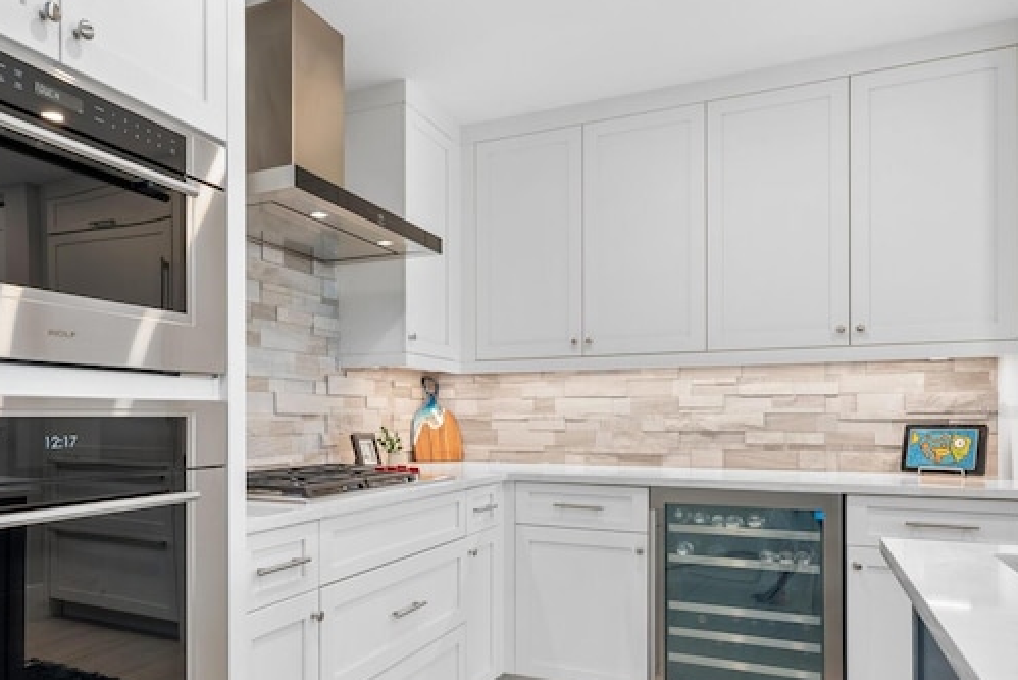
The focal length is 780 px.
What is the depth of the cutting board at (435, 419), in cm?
361.5
